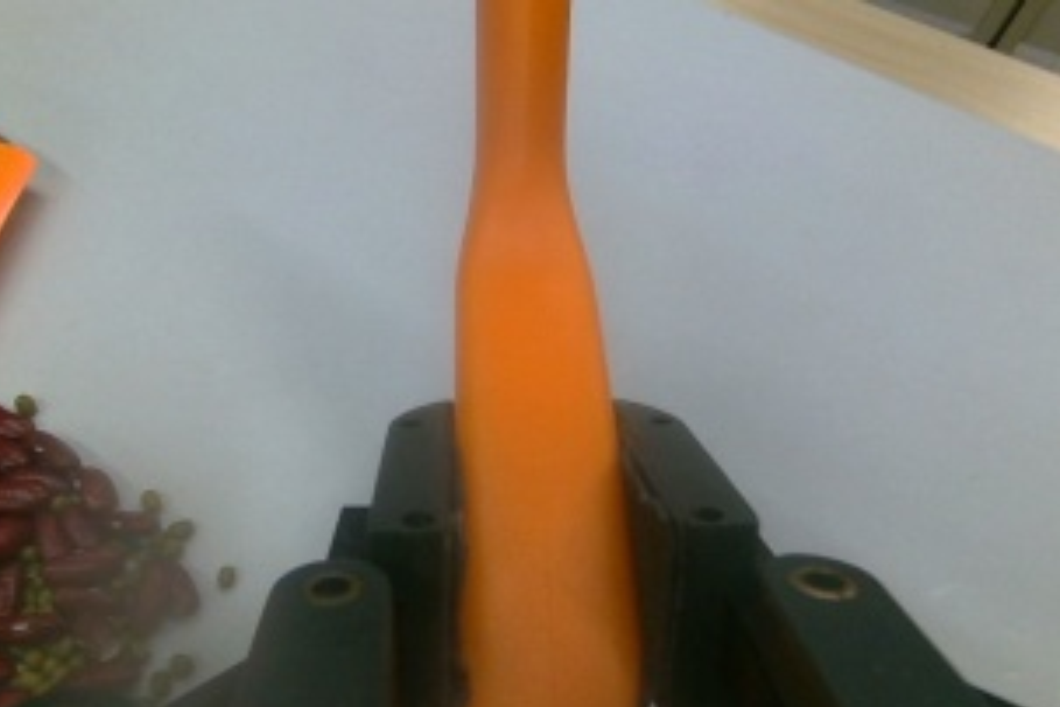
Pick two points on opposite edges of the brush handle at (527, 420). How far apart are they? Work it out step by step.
Real size ≈ 2.0 cm
Edge pixels: (456, 420), (613, 420)
Size in the image = 613 - 456 = 157 px
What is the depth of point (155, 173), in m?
0.243
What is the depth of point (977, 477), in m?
0.192
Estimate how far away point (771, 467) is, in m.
0.191
